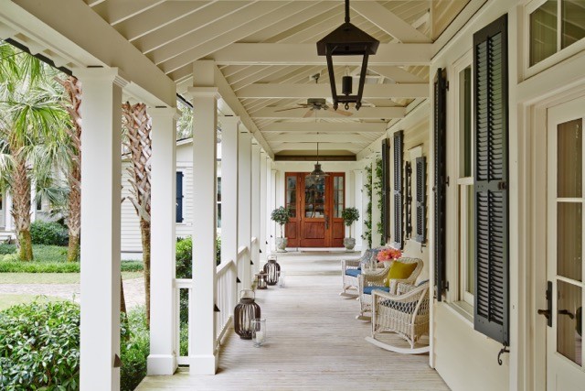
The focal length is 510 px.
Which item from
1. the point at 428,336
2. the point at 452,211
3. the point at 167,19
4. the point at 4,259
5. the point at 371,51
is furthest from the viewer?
the point at 4,259

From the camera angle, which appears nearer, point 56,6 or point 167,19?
point 56,6

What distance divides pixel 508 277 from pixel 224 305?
4164mm

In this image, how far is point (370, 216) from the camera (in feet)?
46.9

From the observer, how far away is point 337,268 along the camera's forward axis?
12.7m

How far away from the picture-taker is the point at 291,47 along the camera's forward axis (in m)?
4.83

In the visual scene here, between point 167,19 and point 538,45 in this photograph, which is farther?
point 167,19

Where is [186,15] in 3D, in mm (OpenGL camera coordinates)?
(-739, 1261, -3592)

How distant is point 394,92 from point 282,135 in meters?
6.54

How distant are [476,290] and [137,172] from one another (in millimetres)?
4493

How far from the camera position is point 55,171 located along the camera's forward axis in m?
14.7

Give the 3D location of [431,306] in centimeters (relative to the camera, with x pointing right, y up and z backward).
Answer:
(140, -111, -515)

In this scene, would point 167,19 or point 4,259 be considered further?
point 4,259

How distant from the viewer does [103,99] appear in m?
3.20

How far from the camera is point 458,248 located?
438 centimetres

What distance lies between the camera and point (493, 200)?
328cm

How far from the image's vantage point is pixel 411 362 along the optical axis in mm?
5402

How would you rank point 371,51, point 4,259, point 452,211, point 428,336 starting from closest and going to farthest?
point 371,51
point 452,211
point 428,336
point 4,259

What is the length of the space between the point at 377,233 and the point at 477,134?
8377 mm

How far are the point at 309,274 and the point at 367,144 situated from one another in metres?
3.95

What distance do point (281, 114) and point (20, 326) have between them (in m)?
5.25

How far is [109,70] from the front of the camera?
315 cm

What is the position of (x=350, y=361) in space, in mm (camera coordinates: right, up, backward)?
(616, -1756, -5441)
